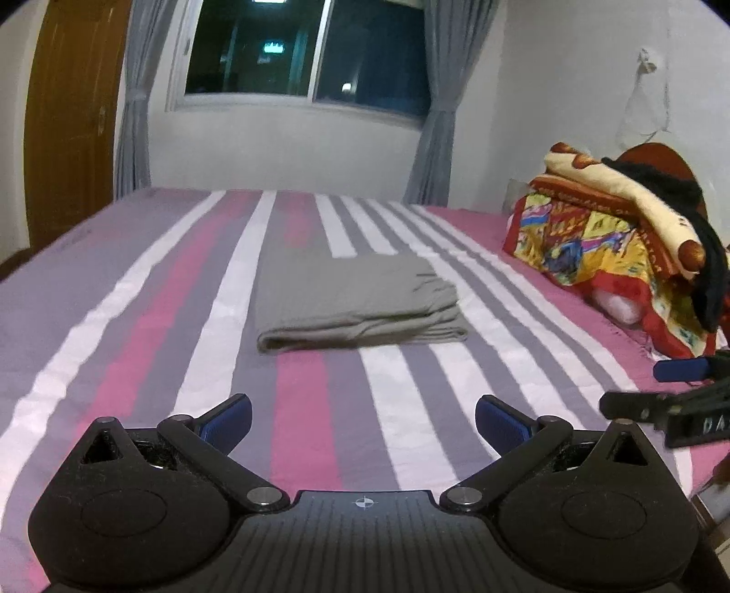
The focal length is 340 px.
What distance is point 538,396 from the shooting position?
1.289 ft

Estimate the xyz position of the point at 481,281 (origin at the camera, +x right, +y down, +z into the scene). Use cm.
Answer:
(25.2, -6.2, 71.1)

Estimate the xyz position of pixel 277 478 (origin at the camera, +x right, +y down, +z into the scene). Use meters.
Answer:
(-0.071, 0.139, 0.251)

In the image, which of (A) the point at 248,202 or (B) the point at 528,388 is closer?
(B) the point at 528,388

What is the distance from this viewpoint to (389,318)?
450 mm

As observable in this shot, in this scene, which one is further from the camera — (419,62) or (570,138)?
(419,62)

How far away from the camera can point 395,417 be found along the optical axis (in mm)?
332

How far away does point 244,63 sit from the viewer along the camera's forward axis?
1.517 meters

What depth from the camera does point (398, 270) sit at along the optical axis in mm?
561

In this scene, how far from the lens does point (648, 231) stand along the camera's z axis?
22.92 inches

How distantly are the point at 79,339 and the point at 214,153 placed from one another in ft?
5.583

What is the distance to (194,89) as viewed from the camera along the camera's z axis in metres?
1.498

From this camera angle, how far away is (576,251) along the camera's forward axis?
77.8cm

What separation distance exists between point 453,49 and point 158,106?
1785mm

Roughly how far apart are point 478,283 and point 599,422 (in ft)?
1.319

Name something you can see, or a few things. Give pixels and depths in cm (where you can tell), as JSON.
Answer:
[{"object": "grey pants", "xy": [356, 306], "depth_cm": 44.8}, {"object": "striped bed", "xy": [159, 319], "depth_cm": 41.2}, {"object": "window", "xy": [305, 50]}]

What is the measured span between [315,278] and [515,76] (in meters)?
2.068

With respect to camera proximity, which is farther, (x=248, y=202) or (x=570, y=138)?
(x=570, y=138)
